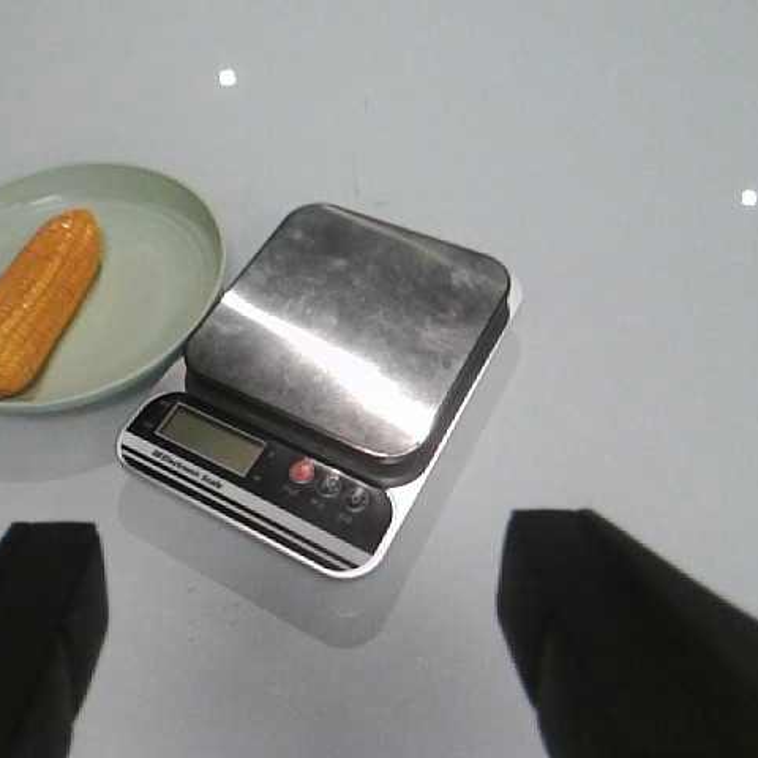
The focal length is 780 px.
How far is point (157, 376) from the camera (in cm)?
43.7
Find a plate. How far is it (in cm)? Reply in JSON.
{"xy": [157, 285], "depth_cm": 47.8}
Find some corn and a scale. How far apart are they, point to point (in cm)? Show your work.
Corn: at (7, 338), depth: about 41.3 cm
Scale: at (300, 419), depth: about 37.1 cm
Offset across the image: about 15.9 cm
Depth offset = 41.3 - 37.1 = 4.2 cm
Straight-line distance = sqrt(offset across the image^2 + depth offset^2) = sqrt(15.9^2 + 4.2^2) = 16.4 cm
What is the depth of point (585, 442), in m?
0.393
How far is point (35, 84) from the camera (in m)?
0.645
